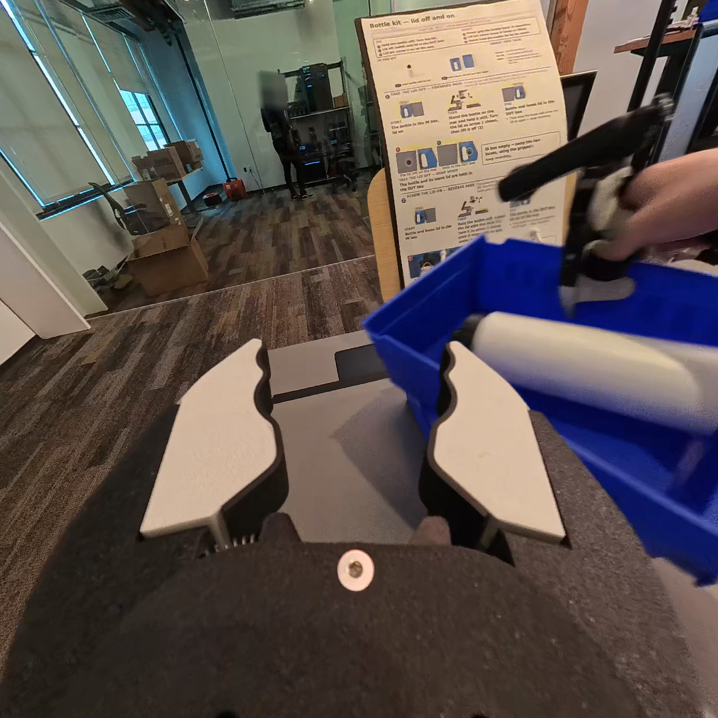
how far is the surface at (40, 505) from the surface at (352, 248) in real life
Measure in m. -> ~2.94 m.
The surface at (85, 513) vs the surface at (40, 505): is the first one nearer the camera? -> Yes.
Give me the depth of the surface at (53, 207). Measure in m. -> ~3.13 m.
